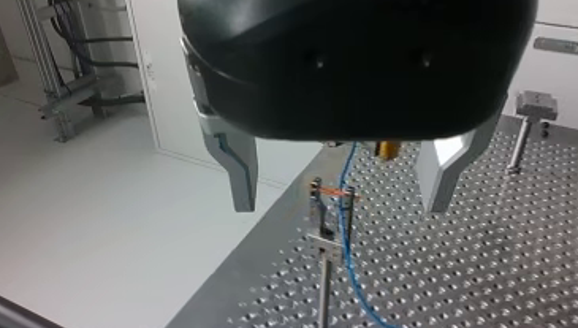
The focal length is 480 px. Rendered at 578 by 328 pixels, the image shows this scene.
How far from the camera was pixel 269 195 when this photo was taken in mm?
1701

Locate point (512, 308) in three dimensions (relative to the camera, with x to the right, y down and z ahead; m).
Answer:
(0.210, 0.136, 0.448)

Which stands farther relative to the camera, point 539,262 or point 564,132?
point 564,132

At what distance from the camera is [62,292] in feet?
4.54

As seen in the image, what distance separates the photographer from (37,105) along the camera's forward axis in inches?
91.50

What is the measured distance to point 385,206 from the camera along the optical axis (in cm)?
57.7

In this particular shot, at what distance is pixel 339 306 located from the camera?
458 mm

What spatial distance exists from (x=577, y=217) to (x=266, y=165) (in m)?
1.23

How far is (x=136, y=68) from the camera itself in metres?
2.08

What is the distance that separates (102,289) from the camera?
4.565ft

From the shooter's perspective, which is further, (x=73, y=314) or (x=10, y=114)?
(x=10, y=114)

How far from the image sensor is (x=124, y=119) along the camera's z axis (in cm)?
219.9

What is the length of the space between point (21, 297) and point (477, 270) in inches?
52.08

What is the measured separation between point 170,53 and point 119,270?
2.395 feet

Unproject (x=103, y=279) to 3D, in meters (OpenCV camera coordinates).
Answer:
(-0.540, 0.338, 1.420)

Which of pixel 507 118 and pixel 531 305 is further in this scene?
pixel 507 118

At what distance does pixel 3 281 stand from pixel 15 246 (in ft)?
0.48
